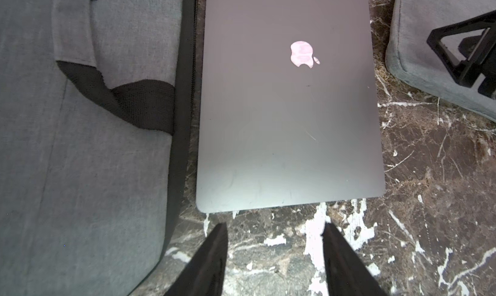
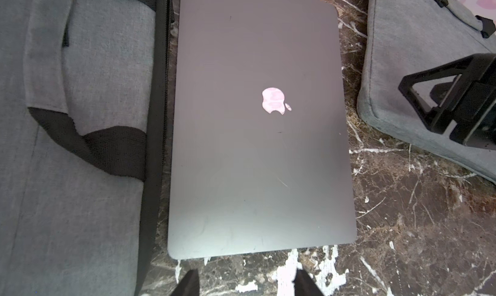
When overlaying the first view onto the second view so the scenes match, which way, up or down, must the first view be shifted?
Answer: down
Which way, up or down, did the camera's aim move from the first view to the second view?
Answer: up
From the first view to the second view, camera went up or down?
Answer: up
